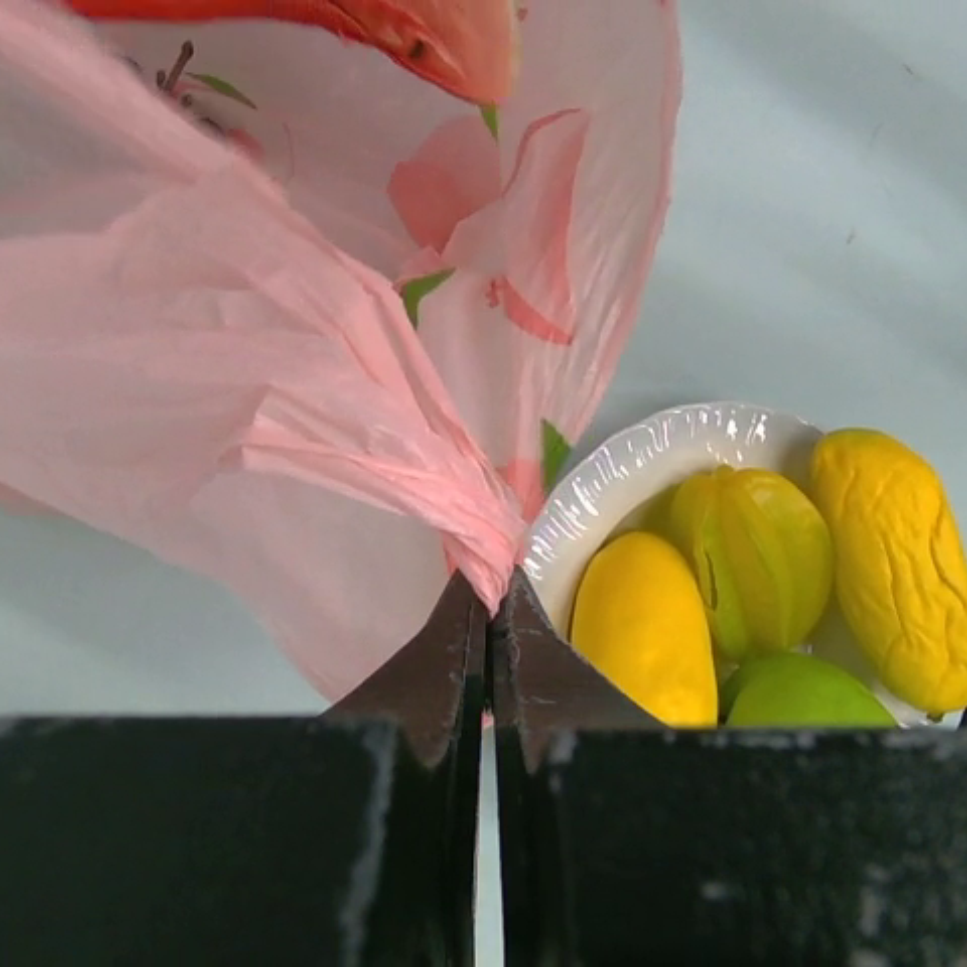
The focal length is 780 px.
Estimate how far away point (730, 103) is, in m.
0.393
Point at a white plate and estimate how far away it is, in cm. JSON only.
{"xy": [681, 442], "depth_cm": 33.6}
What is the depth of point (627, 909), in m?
0.028
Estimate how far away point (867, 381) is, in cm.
39.3
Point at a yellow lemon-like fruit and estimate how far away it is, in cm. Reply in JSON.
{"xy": [905, 585], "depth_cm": 30.3}
